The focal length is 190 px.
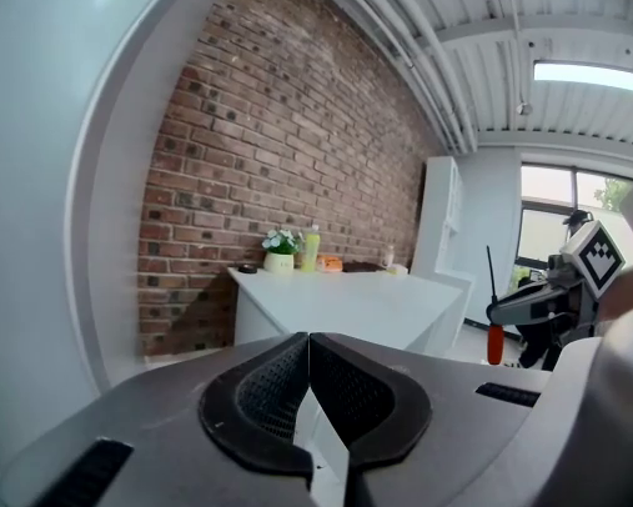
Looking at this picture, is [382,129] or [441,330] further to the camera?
[441,330]

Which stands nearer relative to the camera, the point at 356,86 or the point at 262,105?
the point at 262,105

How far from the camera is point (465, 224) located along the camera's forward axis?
2313 mm

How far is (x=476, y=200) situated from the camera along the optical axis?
220.1cm

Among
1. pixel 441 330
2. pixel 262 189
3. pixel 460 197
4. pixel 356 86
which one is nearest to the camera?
pixel 262 189

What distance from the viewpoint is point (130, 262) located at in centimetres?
34.1

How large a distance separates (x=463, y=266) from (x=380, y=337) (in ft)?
8.90

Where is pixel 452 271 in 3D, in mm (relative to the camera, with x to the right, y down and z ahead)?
(1496, 213, 1852)

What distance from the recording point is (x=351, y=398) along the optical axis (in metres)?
0.07

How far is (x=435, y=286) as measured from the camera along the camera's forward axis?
1.08 m

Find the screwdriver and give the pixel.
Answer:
(495, 334)

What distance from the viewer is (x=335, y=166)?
3.167 feet

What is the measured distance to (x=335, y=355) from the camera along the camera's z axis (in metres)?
0.08

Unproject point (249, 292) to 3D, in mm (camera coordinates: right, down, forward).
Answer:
(-189, 113, 510)

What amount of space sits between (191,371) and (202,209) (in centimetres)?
67.3

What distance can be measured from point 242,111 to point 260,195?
34.6 cm

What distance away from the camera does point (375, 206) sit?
129.8cm

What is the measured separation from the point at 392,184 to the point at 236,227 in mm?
1259
